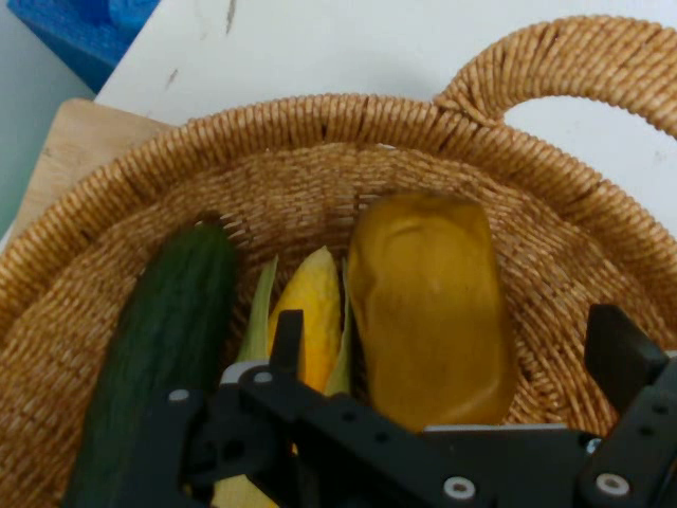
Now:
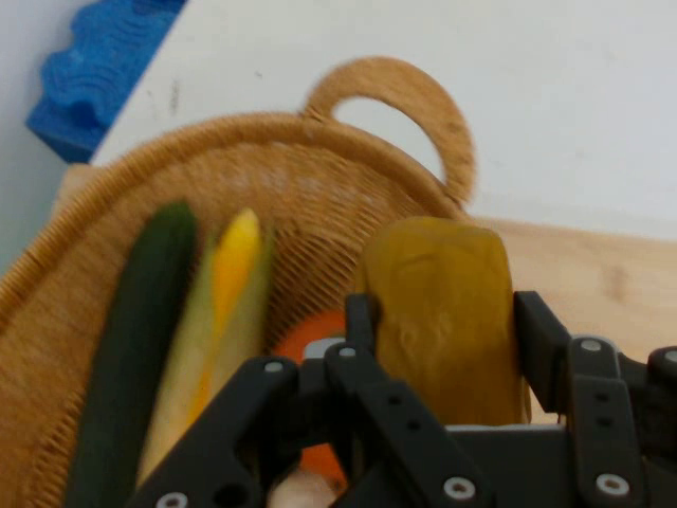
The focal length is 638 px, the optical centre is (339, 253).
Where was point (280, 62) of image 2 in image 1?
out of view
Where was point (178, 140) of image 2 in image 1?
[214, 134]
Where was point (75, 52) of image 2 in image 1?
out of view
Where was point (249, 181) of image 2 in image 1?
[324, 197]
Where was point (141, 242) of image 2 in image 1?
[145, 293]
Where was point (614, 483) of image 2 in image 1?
on the gripper
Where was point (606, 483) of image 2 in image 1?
on the gripper
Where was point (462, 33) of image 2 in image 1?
out of view
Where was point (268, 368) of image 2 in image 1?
on the gripper
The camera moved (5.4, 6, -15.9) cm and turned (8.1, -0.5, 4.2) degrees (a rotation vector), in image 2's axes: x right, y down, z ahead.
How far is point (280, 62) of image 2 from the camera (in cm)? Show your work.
In image 1: out of view, so can't triangulate
Depth ~ 48.2 cm
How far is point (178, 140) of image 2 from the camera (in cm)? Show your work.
In image 1: (214, 134)
Lens distortion: small
Corrected for the turn = (214, 134) rotated by (-8.1, 0.5, -4.2) degrees = (217, 235)
Shift in y = 235 - 140 = 95 px
Pixels from centre = 235 - 253 = -18 px
Depth = (focal length * move down - pixels from centre * move ahead) / shift = (638 * 6 - (-18) * (-15.9)) / 95 = (3828 - 286.2) / 95 = 3541.8 / 95 = 37.3 cm
